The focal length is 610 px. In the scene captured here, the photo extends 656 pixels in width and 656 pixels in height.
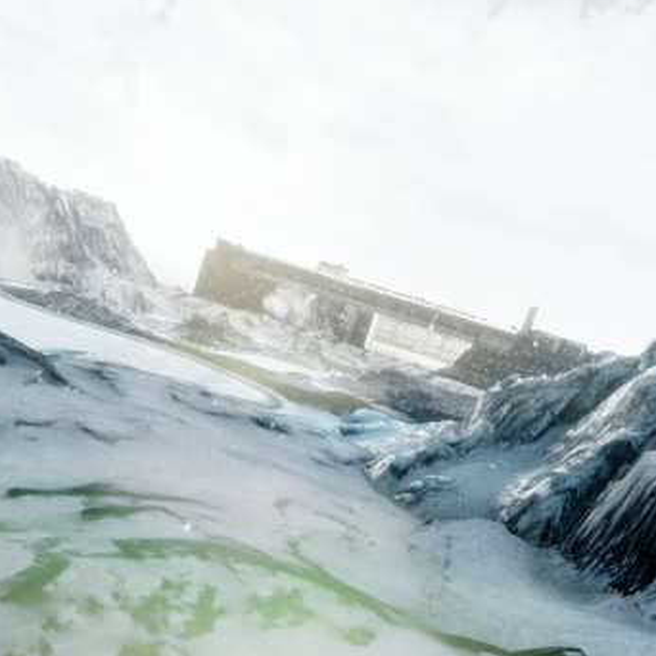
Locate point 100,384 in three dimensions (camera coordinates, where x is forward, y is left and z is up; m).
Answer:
(14.57, 5.63, -1.39)

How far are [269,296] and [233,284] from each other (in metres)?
3.03

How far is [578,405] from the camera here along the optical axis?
13431 millimetres

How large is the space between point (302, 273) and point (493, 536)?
132 feet

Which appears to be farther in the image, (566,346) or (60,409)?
(566,346)

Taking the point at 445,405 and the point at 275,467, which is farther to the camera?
the point at 445,405

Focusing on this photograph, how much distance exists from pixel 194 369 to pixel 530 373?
95.8 ft

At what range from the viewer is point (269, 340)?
4139 centimetres

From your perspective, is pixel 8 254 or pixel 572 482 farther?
pixel 8 254

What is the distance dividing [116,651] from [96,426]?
6.81m

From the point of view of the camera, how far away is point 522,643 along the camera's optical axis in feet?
22.2

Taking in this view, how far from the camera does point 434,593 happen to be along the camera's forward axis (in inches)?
311

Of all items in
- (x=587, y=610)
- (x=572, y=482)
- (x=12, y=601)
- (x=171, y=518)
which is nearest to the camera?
(x=12, y=601)

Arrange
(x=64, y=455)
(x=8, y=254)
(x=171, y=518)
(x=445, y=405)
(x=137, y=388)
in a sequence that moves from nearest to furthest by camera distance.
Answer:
(x=171, y=518) → (x=64, y=455) → (x=137, y=388) → (x=445, y=405) → (x=8, y=254)

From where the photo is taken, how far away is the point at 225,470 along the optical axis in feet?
35.2

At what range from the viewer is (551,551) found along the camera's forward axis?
9.87 meters

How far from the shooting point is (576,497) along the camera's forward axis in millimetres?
10224

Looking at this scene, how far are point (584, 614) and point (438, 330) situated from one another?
3894cm

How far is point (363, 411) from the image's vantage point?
19.1 metres

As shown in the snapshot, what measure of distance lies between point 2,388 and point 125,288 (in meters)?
24.0

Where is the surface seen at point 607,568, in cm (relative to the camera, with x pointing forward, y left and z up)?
(868, -388, -341)

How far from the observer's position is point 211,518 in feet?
25.6

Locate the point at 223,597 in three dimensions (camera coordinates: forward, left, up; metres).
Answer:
(5.38, 0.98, -2.53)
